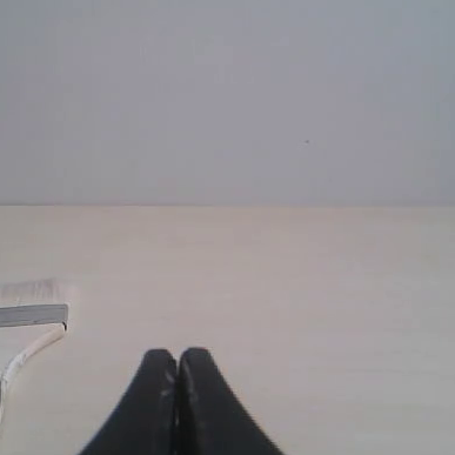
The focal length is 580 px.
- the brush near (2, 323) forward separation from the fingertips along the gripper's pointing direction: 32.8 cm
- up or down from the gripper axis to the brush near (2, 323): down
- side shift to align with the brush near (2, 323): left: 13.9 cm
